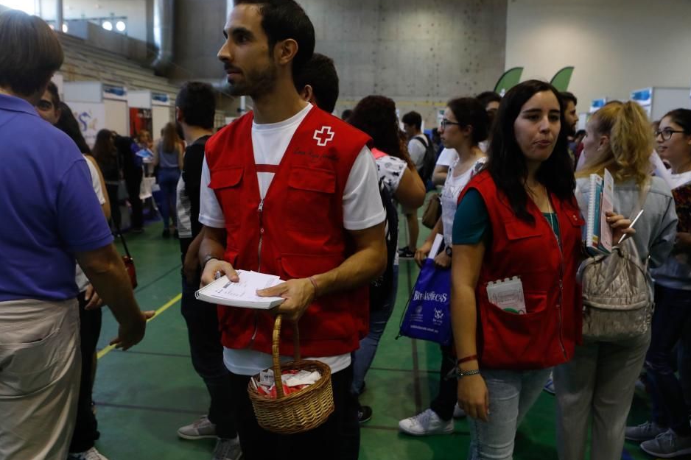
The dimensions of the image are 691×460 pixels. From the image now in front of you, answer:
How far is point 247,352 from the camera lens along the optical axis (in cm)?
150

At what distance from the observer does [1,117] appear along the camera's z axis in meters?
1.38

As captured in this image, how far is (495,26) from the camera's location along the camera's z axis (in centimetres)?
1813

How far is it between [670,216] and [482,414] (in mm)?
1120

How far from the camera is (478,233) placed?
1.66 metres

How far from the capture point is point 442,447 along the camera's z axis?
2.82 m

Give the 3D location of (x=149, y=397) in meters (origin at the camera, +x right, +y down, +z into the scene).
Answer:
(-1.25, 1.07, 3.31)

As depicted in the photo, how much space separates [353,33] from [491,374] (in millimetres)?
18679

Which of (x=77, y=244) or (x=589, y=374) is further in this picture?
(x=589, y=374)

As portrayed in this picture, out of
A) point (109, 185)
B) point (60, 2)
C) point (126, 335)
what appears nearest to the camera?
point (126, 335)

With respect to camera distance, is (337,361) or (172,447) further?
(172,447)

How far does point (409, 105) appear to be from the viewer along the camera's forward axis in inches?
739

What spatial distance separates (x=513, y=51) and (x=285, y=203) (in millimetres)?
18826

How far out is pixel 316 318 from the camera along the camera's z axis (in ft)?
4.71

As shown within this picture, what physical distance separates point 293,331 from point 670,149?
2432 millimetres

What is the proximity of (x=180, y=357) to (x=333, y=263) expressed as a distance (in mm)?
2871

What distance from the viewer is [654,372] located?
2.67m

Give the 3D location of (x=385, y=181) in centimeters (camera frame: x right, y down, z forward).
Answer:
(21, -25, 266)

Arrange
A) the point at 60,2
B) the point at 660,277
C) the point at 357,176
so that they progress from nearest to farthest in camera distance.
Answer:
the point at 357,176, the point at 660,277, the point at 60,2

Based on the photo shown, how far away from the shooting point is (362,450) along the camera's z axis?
2.79m

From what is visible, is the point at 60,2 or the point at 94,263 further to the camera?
the point at 60,2

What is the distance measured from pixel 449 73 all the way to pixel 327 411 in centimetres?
1878

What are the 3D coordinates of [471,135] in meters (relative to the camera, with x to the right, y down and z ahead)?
(0.75, -0.56, 3.11)
